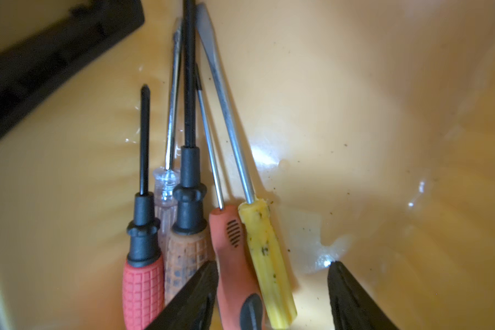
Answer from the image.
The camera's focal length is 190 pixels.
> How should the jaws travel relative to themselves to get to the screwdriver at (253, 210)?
Left: 0.7 cm / up: 2.5 cm / forward: 1.5 cm
